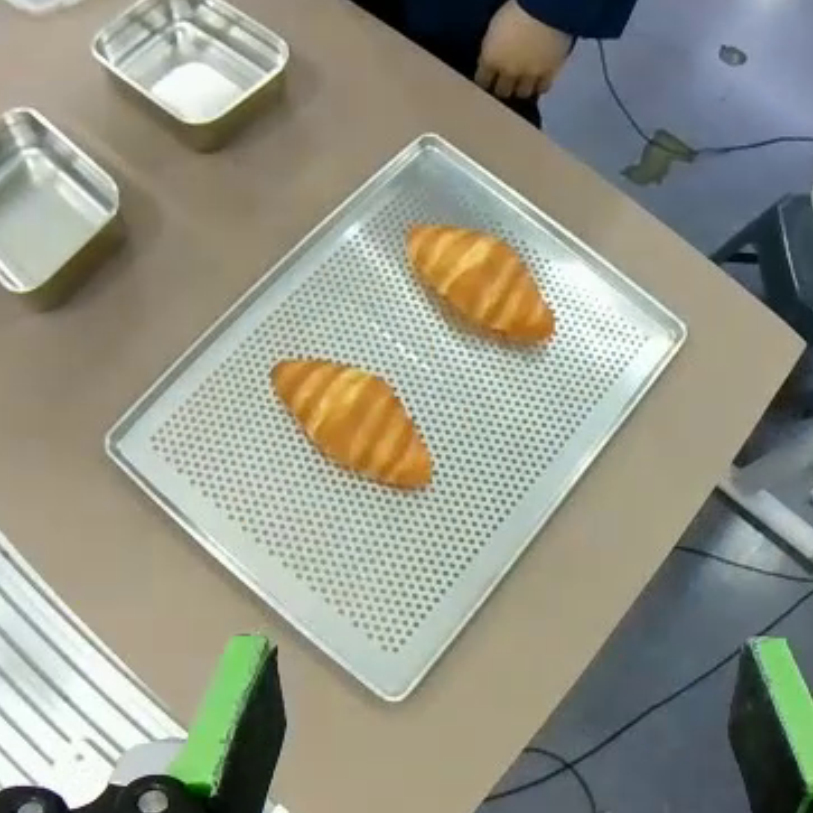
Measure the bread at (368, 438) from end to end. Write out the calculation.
Real size ≈ 11.8 cm
Opposite edges: (312, 362), (404, 486)
Size in pixels = sqrt((404 - 312)^2 + (486 - 362)^2) = 154 px
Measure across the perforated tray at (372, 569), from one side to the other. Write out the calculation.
Real size ≈ 30.9 cm
Opposite edges: (257, 284), (544, 521)
Size in pixels = sqrt((544 - 257)^2 + (521 - 284)^2) = 372 px
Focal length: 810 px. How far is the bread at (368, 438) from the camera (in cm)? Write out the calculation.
Depth = focal length * real size / size in pixels = 810 * 11.8 / 154 = 62.1 cm
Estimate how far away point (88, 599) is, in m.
0.555
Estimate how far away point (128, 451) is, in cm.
59.4
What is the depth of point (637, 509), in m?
0.656
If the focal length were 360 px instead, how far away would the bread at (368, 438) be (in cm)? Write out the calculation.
Depth = focal length * real size / size in pixels = 360 * 11.8 / 154 = 27.6 cm
